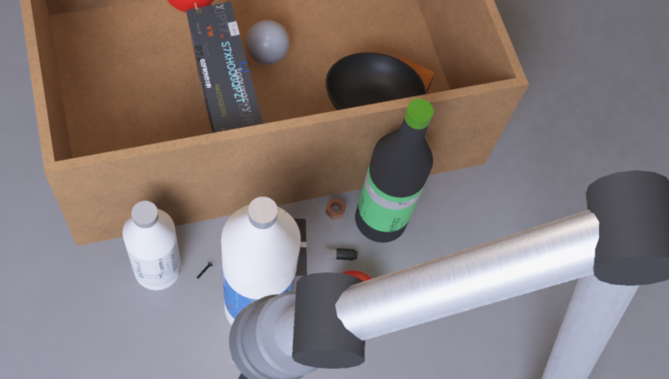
Input: please estimate depth for the bottle @ (152, 246)
Tell me briefly.
Output: 3.5 feet, roughly.
Input: Tell me the distance from the camera to the box @ (222, 68). Tell me briefly.
Output: 3.7 feet.
Input: Checking: how far is the bowl @ (371, 80) from my camera right now? Tell me briefly.
Output: The bowl @ (371, 80) sits about 4.2 feet away.
Input: What's the camera's distance to the plug @ (341, 253)? Tell me briefly.
Output: Approximately 4.0 feet.
Input: I want to know how far the plug @ (341, 253) is from the bowl @ (371, 80). Tell me briefly.
Output: roughly 0.9 feet
Input: Tell me how far it is between the spot at (145, 59) and the box @ (222, 68). Tell me briefly.
Output: The distance is about 0.8 feet.
